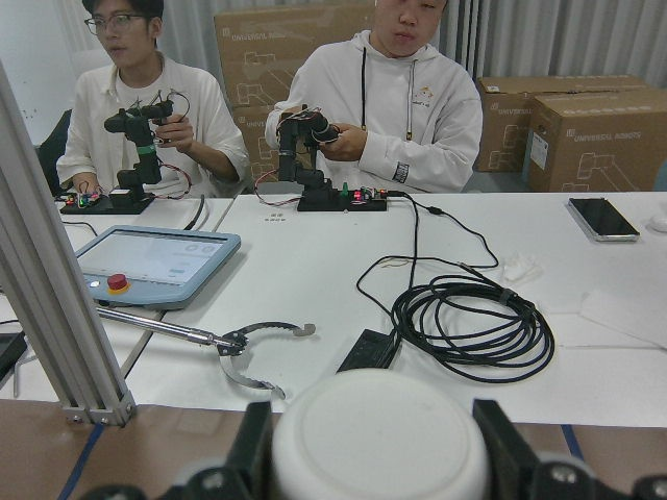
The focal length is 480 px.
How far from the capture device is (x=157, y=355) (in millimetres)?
706

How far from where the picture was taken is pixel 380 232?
0.974 metres

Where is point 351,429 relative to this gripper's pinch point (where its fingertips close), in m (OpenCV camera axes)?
(-0.008, -0.010, -0.033)

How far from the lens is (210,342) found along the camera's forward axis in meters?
0.689

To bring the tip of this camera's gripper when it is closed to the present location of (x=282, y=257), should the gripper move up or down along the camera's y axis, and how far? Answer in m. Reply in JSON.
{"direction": "up", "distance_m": 0.043}

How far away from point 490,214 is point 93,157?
1166mm

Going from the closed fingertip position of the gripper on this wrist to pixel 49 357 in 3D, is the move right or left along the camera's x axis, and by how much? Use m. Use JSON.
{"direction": "left", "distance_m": 0.285}

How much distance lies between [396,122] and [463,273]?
0.583 m

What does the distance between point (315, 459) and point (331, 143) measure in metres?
1.118

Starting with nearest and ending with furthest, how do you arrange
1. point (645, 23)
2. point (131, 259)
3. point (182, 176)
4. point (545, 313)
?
point (545, 313) → point (131, 259) → point (182, 176) → point (645, 23)

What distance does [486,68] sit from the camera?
9.928 feet

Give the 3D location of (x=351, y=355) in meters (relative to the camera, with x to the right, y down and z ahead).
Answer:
(0.021, 0.141, 0.647)

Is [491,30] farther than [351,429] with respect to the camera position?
Yes

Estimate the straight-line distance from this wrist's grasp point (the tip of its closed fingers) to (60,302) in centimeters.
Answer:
36.2

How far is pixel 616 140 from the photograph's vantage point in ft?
7.818

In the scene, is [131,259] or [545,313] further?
[131,259]

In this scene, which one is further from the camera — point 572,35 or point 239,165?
point 572,35

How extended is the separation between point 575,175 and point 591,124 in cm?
26.3

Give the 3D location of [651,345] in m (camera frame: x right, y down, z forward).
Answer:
(0.440, 0.133, 0.672)

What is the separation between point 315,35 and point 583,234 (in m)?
2.110

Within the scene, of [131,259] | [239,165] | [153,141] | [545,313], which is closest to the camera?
[545,313]

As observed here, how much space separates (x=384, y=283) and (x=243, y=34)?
88.29 inches

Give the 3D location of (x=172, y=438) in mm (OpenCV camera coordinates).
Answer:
(-166, 192, 493)

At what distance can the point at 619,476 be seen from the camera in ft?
1.421

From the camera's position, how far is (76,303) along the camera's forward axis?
42.8 centimetres

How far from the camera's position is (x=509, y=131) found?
278.1 centimetres

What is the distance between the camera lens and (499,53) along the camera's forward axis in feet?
9.801
